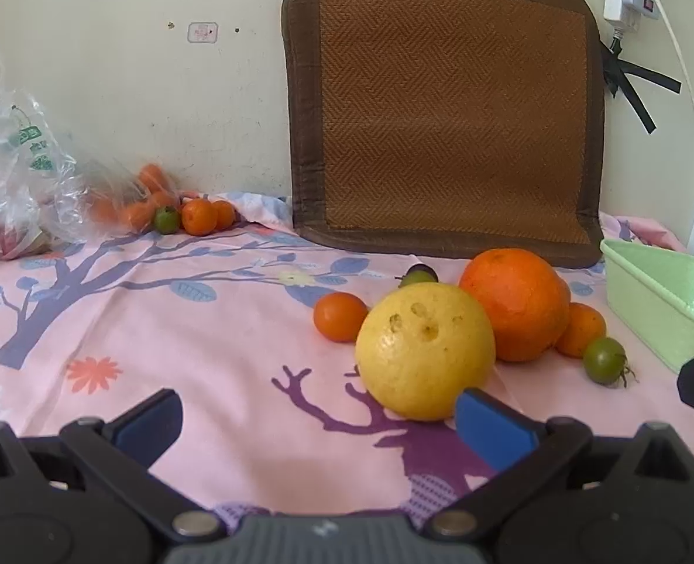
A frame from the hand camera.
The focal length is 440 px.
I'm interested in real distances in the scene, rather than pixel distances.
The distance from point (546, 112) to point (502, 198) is 5 in.
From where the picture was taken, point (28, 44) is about 15 in away.
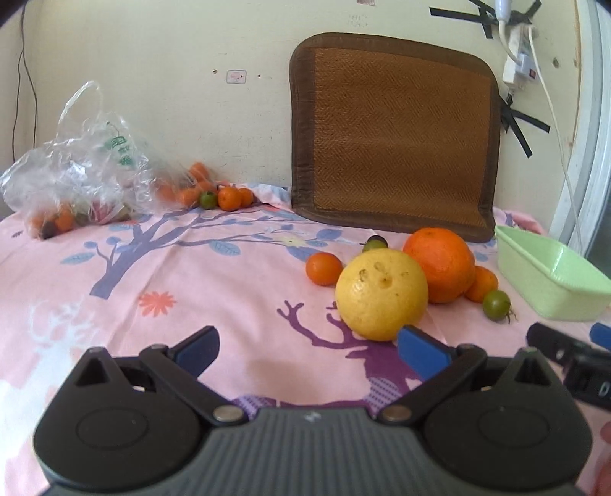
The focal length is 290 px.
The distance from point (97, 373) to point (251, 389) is 4 in.
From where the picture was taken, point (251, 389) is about 6 in away.
